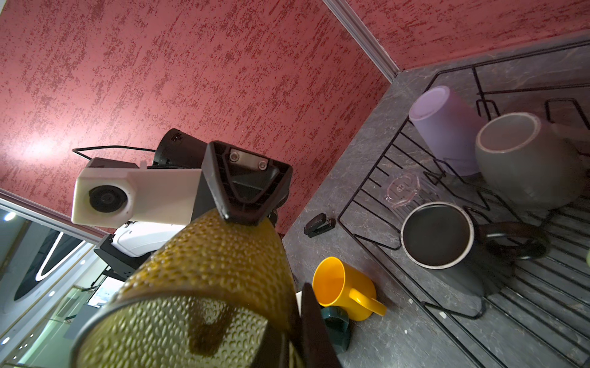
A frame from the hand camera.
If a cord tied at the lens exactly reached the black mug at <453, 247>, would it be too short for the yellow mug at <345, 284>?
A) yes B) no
A
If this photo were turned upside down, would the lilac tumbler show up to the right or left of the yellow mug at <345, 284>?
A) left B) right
A
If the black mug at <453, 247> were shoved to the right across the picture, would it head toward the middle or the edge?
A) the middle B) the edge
B
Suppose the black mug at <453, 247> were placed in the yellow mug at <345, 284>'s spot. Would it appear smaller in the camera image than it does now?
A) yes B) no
A
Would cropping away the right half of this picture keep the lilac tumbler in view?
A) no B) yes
A
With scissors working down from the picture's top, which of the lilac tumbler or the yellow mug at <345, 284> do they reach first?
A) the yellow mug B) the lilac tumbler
B
